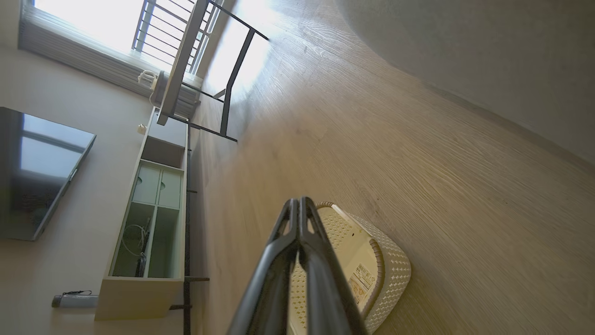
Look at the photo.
### How far is the surface at (126, 318) from me, looking through this camera (meters)? Just the number.
1.21

### the depth at the surface at (127, 241) (meters)? Just the number.
1.32

### what is distance of the surface at (162, 179) to the camera
Report lengths in meters. Just the number.
1.63

### farther from camera: the surface at (223, 295) than the surface at (308, 32)?
No.

### In three-dimensional space, how far apart are the surface at (172, 286) and the surface at (126, 318) (meters)? Just the number.
0.34

